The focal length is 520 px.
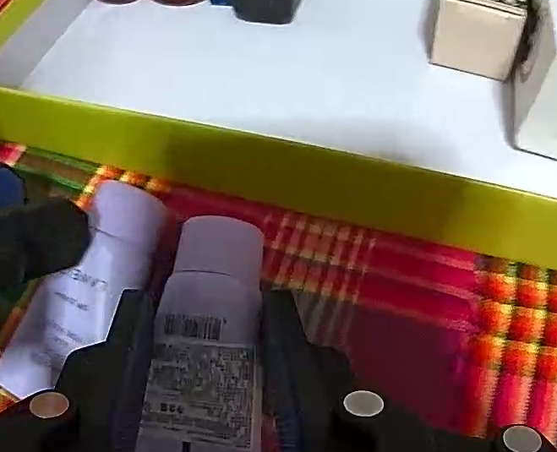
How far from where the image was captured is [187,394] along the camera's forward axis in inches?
4.41

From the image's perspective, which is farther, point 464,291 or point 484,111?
point 484,111

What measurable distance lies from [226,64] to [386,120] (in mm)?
66

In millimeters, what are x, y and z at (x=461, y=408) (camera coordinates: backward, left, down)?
(-125, -48, 48)

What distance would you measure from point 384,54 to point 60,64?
137 millimetres

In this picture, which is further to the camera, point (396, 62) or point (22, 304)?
point (396, 62)

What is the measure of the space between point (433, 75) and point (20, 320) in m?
0.165

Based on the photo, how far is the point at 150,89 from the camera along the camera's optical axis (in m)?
0.191

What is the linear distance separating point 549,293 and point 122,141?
13.8cm

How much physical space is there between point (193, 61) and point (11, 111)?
7.4 centimetres

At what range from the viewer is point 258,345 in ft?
0.396

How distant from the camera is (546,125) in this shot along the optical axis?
0.146m

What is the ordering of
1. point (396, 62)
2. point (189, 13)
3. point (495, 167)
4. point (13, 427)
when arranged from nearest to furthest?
1. point (13, 427)
2. point (495, 167)
3. point (396, 62)
4. point (189, 13)

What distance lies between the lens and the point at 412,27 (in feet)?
0.649

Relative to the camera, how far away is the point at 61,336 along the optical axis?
129 mm

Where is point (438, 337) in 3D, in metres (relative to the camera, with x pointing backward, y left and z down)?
(-0.135, -0.044, 0.031)

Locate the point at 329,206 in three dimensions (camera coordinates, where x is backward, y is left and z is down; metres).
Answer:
(-0.149, -0.015, -0.005)

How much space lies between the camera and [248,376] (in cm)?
11.5

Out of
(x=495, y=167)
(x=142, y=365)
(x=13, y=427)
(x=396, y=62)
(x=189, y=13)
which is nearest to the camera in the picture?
(x=13, y=427)

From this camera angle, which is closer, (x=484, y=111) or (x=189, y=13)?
(x=484, y=111)

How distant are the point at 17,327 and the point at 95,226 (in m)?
0.040

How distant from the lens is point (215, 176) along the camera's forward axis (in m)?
0.156

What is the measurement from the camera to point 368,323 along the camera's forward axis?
14.0 cm
